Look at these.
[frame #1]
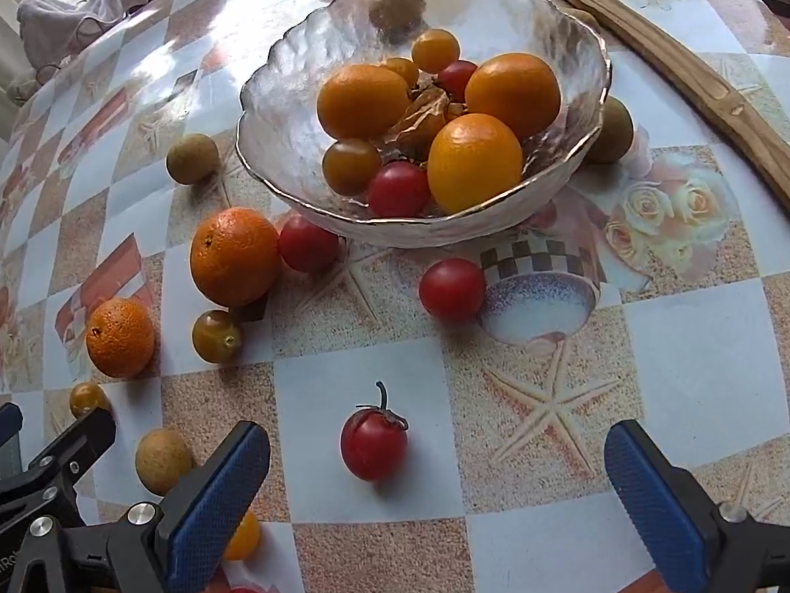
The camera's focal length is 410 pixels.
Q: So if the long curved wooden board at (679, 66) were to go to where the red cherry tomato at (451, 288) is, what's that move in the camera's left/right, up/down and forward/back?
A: 4.4 inches to the left; 4.3 inches down; 0.6 inches back.
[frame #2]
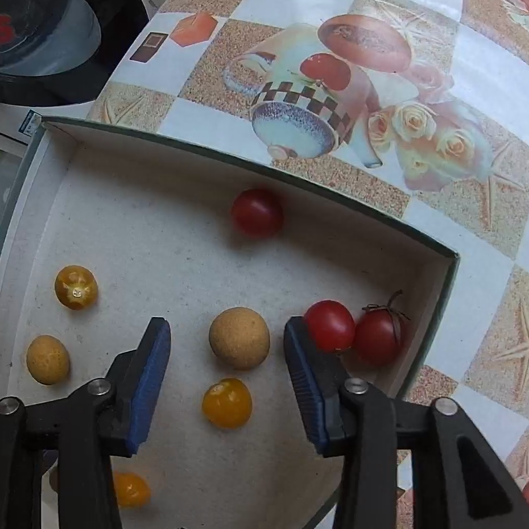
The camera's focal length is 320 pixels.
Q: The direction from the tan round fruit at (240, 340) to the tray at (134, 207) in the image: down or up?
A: Up.
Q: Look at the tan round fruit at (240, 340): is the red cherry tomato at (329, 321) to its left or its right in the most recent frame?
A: Right.
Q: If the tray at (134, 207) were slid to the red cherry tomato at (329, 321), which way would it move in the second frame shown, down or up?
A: Down.
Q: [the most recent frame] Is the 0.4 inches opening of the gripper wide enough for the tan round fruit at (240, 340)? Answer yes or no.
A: No.
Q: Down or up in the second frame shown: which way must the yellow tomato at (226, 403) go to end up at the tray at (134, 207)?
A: Up.
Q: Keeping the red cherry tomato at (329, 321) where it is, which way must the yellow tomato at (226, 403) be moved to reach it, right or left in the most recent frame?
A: Right.
